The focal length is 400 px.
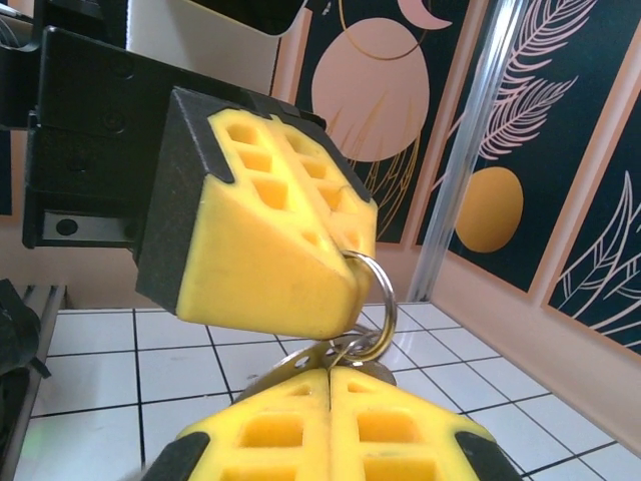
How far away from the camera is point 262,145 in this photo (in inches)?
4.07

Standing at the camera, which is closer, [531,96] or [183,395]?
[183,395]

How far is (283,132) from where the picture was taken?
4.43 inches

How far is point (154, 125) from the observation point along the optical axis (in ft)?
0.39

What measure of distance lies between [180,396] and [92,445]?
0.333 feet

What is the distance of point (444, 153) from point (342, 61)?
30.5 centimetres

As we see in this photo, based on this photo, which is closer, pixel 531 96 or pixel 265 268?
pixel 265 268

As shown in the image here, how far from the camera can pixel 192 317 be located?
0.282 feet

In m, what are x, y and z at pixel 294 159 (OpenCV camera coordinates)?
(-0.007, -0.022, 0.104)

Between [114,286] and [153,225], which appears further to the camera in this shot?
[114,286]

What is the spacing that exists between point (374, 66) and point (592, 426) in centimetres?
67.3

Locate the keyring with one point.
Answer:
(380, 301)

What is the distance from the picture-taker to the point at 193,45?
0.13 m

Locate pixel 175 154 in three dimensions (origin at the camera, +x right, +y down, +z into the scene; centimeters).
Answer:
(-3.4, -2.1, 9.4)

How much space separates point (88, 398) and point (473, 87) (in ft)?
2.76

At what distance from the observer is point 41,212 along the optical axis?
0.381ft

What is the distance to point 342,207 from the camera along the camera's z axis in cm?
10.5

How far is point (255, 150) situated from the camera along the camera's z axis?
0.318 feet
